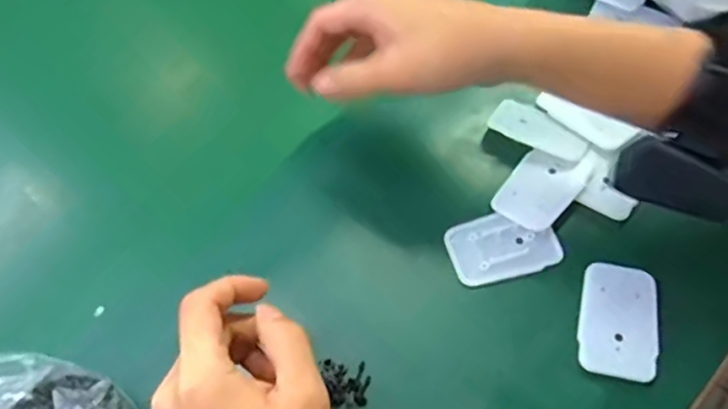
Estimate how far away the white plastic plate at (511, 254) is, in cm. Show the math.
Edges: (450, 259), (555, 233)
Actual size ≈ 7.0 cm
Size in the image = sqrt((555 - 450)^2 + (259 - 233)^2) = 108 px
Focal length ≈ 650 px
Depth = focal length * actual size / size in the image = 650 * 7.0 / 108 = 42.1 cm
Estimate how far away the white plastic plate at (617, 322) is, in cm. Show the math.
Edges: (619, 265), (619, 378)
Actual size ≈ 6.7 cm
Size in the image = 378 - 265 = 113 px
Depth = focal length * actual size / size in the image = 650 * 6.7 / 113 = 38.5 cm
